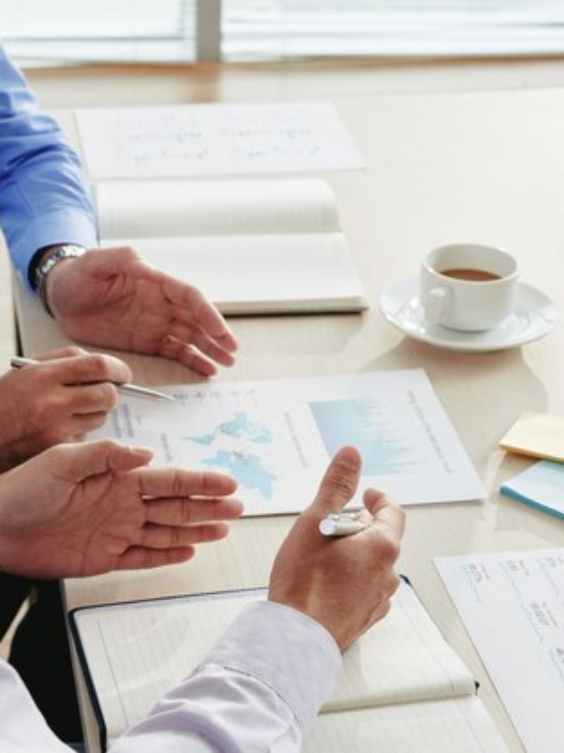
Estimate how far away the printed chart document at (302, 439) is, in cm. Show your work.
Edge pixels: (89, 436), (447, 414)
Physical size ≈ 33.6 cm
Size in pixels = √((447 - 89)² + (436 - 414)²) = 359 px
Focal length ≈ 1370 px
Depth = focal length · physical size / size in pixels = 1370 · 33.6 / 359 = 128.2 cm
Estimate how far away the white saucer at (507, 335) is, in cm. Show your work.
Edge pixels: (381, 312), (556, 319)
Physical size ≈ 18.4 cm
Size in pixels = √((556 - 381)² + (319 - 312)²) = 175 px
Depth = focal length · physical size / size in pixels = 1370 · 18.4 / 175 = 144.0 cm
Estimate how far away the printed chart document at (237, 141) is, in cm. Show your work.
Edge pixels: (78, 145), (351, 137)
Physical size ≈ 37.3 cm
Size in pixels = √((351 - 78)² + (145 - 137)²) = 273 px
Depth = focal length · physical size / size in pixels = 1370 · 37.3 / 273 = 187.2 cm
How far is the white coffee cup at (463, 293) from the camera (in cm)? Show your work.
Edge pixels: (419, 287), (518, 287)
Physical size ≈ 10.1 cm
Size in pixels = 518 - 419 = 99 px
Depth = focal length · physical size / size in pixels = 1370 · 10.1 / 99 = 139.8 cm
